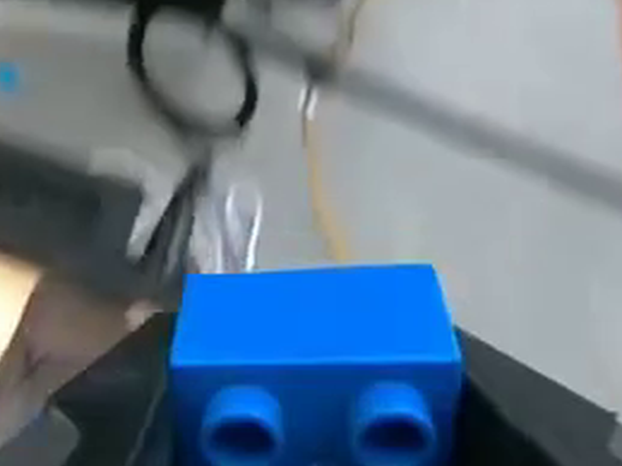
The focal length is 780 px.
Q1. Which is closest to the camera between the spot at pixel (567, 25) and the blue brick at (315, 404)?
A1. The blue brick at (315, 404) is closer to the camera.

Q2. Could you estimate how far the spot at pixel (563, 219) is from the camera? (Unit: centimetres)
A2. It's 190.2cm away.

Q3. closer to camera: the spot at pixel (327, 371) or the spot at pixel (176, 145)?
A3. The spot at pixel (327, 371) is closer to the camera.

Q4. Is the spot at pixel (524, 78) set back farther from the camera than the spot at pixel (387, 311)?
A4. yes

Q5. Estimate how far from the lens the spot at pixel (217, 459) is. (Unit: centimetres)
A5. Around 8.2cm.

